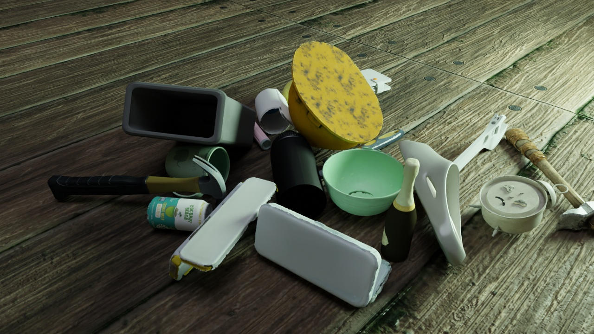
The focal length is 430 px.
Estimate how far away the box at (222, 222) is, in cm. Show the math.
Opposite edges: (269, 181), (176, 279)
Real size across the view: about 21.8 cm
Size in pixels = sqrt((269 - 176)^2 + (279 - 181)^2) = 135 px
Depth = focal length * real size / size in pixels = 430 * 21.8 / 135 = 69.4 cm
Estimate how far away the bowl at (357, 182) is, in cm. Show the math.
Opposite edges: (322, 175), (403, 175)
Real size across the view: about 14.8 cm
Size in pixels = 403 - 322 = 81 px
Depth = focal length * real size / size in pixels = 430 * 14.8 / 81 = 78.6 cm
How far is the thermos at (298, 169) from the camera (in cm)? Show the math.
Opposite edges: (285, 130), (312, 219)
Real size across the view: about 17.6 cm
Size in pixels = sqrt((312 - 285)^2 + (219 - 130)^2) = 93 px
Depth = focal length * real size / size in pixels = 430 * 17.6 / 93 = 81.4 cm
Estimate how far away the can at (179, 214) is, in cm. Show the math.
Opposite edges: (147, 208), (210, 213)
Real size across the view: about 10.9 cm
Size in pixels = sqrt((210 - 147)^2 + (213 - 208)^2) = 63 px
Depth = focal length * real size / size in pixels = 430 * 10.9 / 63 = 74.4 cm
